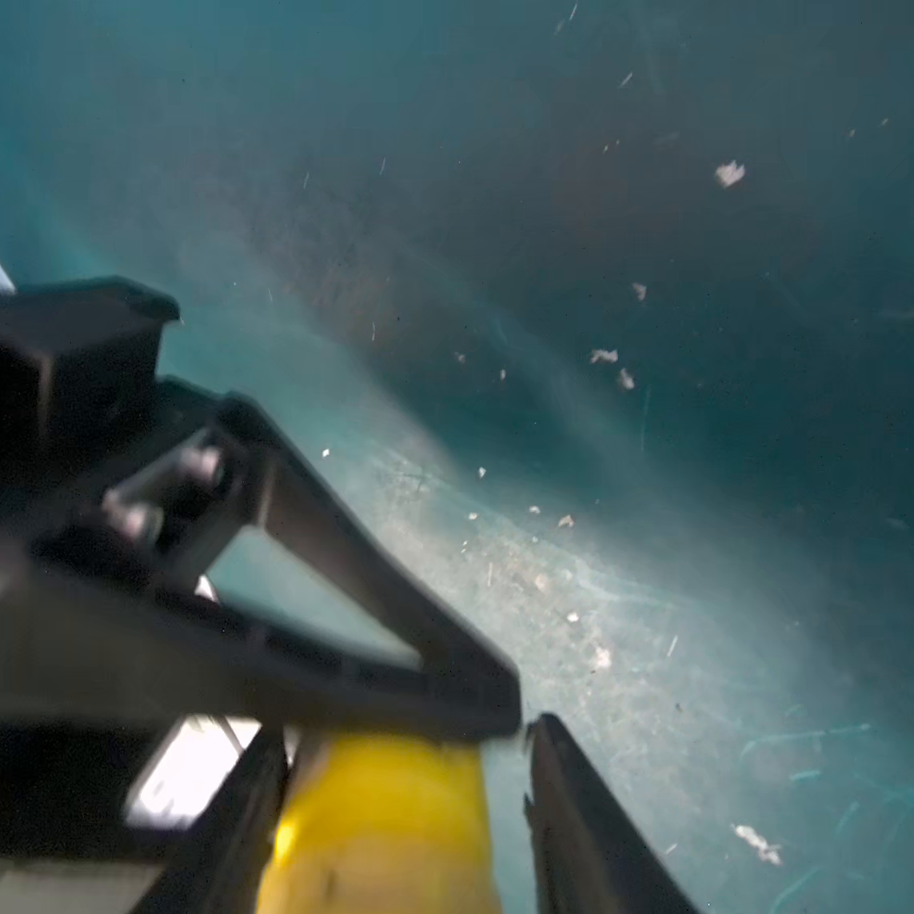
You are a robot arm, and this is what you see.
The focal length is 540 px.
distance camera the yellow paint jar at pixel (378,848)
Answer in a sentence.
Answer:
The yellow paint jar at pixel (378,848) lies at roughly 73 millimeters from the camera.
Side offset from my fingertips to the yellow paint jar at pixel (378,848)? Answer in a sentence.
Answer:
To be in line with the yellow paint jar at pixel (378,848), the fingertips should slide 3 millimeters left.
